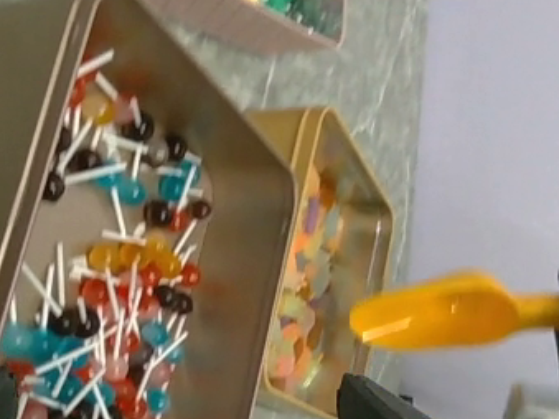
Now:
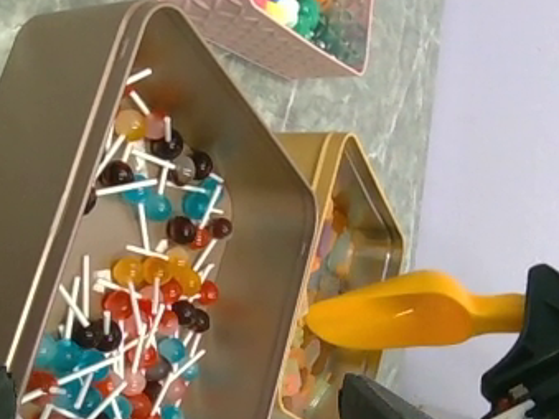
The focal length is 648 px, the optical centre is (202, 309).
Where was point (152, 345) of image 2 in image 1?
[133, 330]
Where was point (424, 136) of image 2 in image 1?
[416, 105]
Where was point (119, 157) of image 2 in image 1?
[88, 142]
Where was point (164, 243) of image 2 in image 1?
[141, 227]
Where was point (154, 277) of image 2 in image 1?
[131, 262]
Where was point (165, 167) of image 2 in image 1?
[137, 151]
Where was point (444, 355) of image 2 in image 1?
hidden
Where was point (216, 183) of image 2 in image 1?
[191, 165]
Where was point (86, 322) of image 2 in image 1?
[60, 310]
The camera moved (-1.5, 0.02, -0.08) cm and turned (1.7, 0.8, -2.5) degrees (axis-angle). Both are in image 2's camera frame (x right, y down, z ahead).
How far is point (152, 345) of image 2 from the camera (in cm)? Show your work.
Same point in image 1: (133, 330)
Lens distortion: small
Without the rotation = (133, 330) rotated by (-1.7, -0.8, 2.5) degrees = (122, 346)
Shift in x = 122 - 152 = -30 px
Pixels from centre = 122 - 202 = -80 px
Depth = (focal length * move right - pixels from centre * move ahead) / shift = (648 * (-1.5) - (-80) * (-0.08)) / (-30) = (-972 - 6.4) / (-30) = -978.4 / (-30) = 32.6 cm
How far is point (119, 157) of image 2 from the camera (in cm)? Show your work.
Same point in image 1: (88, 142)
Lens distortion: small
Without the rotation = (88, 142) rotated by (-1.7, -0.8, 2.5) degrees = (86, 157)
Shift in x = 86 - 119 = -33 px
Pixels from centre = 86 - 202 = -116 px
Depth = (focal length * move right - pixels from centre * move ahead) / shift = (648 * (-1.5) - (-116) * (-0.08)) / (-33) = (-972 - 9.28) / (-33) = -981.28 / (-33) = 29.7 cm
